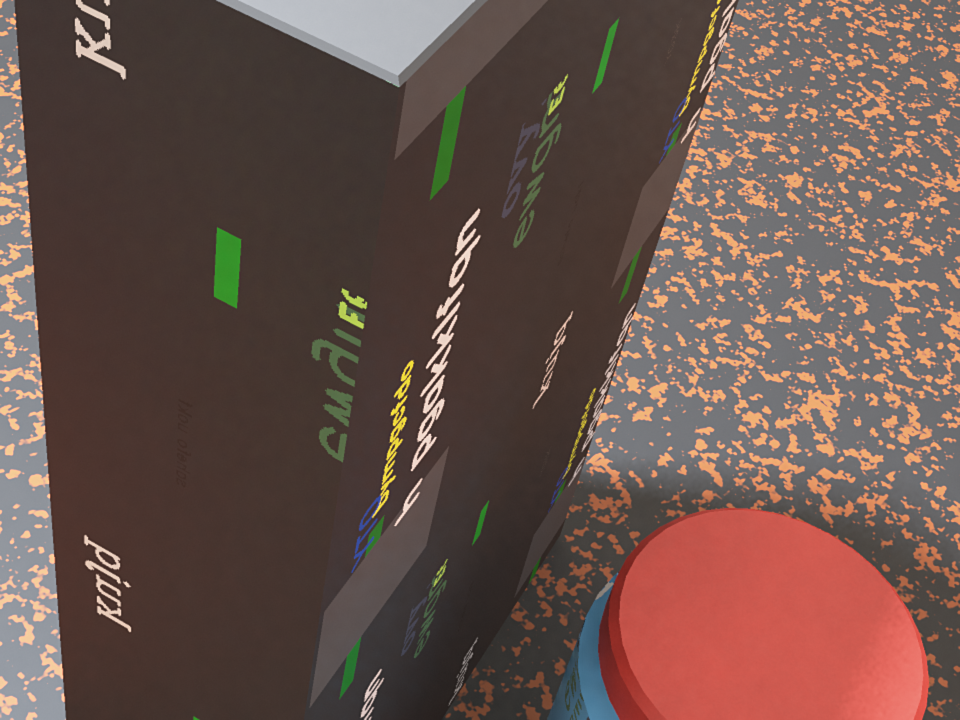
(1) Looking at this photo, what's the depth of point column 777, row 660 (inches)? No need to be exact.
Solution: 14 in
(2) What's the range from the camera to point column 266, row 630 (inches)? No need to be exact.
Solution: 11 in
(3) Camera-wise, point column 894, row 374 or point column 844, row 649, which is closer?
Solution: point column 844, row 649
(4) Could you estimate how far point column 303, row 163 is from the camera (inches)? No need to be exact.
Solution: 8 in
